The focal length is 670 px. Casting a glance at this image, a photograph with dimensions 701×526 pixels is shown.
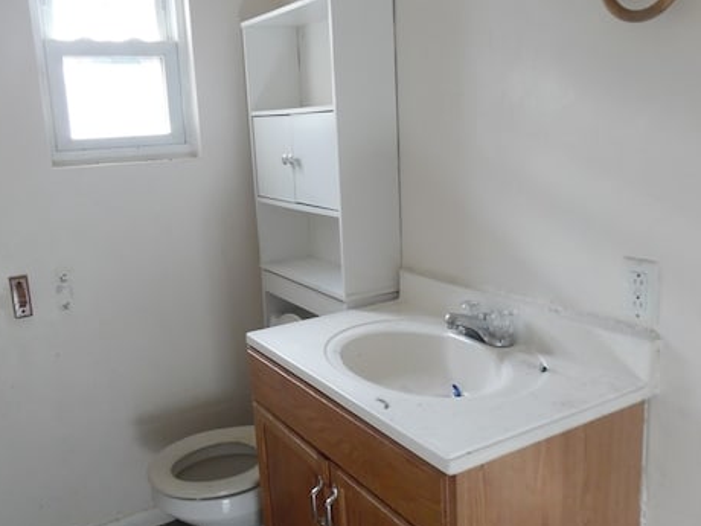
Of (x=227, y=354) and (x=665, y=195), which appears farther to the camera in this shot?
(x=227, y=354)

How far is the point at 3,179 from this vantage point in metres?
2.06

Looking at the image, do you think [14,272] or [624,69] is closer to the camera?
[624,69]

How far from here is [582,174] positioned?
4.65 feet

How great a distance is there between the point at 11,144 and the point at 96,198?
0.30 m

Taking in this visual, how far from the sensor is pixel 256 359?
1797 mm

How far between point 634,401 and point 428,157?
850 mm

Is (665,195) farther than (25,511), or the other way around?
(25,511)

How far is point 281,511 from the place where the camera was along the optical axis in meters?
1.82

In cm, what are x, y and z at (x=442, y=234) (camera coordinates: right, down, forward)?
(25, -8, 186)

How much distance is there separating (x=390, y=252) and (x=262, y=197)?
0.58m

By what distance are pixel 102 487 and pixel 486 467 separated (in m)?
1.70

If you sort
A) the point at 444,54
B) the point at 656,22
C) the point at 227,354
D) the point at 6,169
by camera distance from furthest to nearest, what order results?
the point at 227,354, the point at 6,169, the point at 444,54, the point at 656,22

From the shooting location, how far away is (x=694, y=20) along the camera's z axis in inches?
46.2

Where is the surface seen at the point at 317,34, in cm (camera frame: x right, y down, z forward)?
(-11, -77, 226)

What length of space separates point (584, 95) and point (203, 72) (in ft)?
4.56

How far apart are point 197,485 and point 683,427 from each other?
4.42 feet

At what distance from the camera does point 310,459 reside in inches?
62.4

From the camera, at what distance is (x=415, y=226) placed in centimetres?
196

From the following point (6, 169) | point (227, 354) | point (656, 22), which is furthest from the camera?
point (227, 354)

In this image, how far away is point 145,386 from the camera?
2.39m

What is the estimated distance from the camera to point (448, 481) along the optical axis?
3.71 feet

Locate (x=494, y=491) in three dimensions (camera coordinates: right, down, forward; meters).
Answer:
(0.25, 0.40, 1.18)
